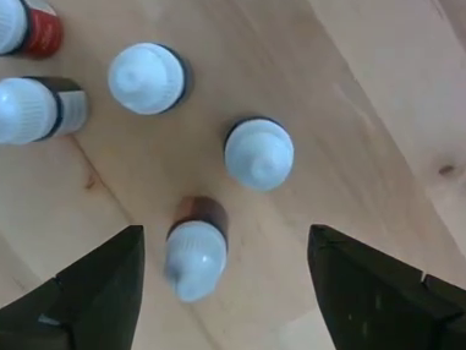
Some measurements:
After turning the printed photo 360 degrees, which side of the white cap at column 261, row 148 is the white-capped bottle at column 1, row 22 on, right or left? Answer: Left
If the photo is rotated 90 degrees clockwise, which ends up farther left: the white-capped bottle at column 1, row 22 or the white cap at column 261, row 148? Answer: The white cap
In a mirrored copy of this image, which would be further left, the white cap at column 261, row 148 or the white-capped bottle at column 1, row 22? Answer: The white cap
